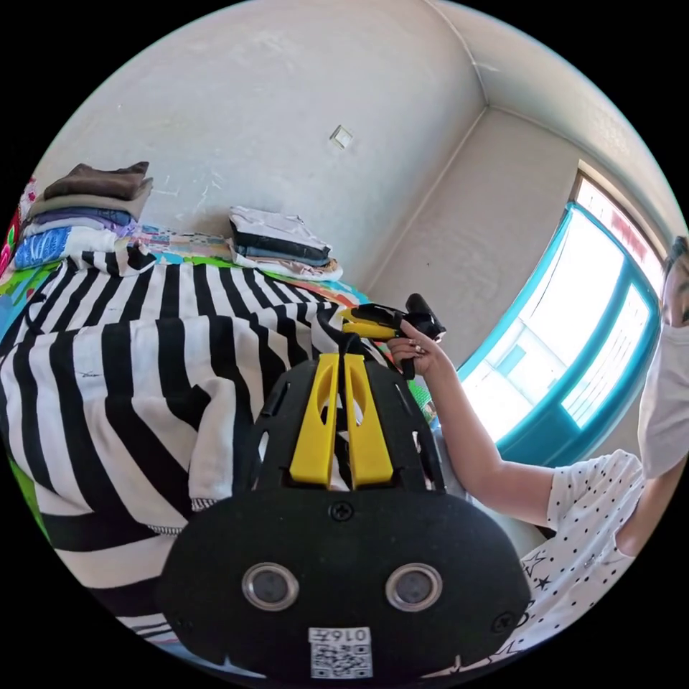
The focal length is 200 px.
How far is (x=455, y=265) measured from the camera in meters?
1.525

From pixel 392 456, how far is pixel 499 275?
188.6cm

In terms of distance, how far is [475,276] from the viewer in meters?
1.444

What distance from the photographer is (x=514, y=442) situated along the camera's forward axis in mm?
1409

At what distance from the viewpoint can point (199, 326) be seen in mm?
233

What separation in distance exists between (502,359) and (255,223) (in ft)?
7.090

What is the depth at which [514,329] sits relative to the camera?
149.3 cm

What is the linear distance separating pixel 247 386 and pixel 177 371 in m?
0.096

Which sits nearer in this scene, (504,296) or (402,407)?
(402,407)

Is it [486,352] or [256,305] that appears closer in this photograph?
[256,305]

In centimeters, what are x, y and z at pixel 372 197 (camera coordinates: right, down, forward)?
(17.6, -109.4, 119.6)

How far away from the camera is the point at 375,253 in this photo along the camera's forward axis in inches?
66.92

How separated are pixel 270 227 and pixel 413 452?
856mm

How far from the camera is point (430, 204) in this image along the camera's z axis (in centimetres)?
153.0

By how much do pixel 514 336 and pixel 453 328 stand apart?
0.650 metres

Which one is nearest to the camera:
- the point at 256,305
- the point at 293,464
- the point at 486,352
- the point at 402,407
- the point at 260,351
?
the point at 293,464

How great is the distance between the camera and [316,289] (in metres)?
0.758

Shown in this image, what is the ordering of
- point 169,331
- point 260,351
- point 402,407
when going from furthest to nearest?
point 260,351, point 169,331, point 402,407

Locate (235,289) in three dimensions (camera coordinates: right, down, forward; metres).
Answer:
(-0.281, -0.152, 0.448)

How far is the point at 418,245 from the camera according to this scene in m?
1.679

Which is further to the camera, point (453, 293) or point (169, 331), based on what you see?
point (453, 293)

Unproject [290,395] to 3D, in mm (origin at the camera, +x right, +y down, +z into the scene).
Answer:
(-26, 20, 89)

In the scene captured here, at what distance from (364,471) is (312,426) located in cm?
2.7
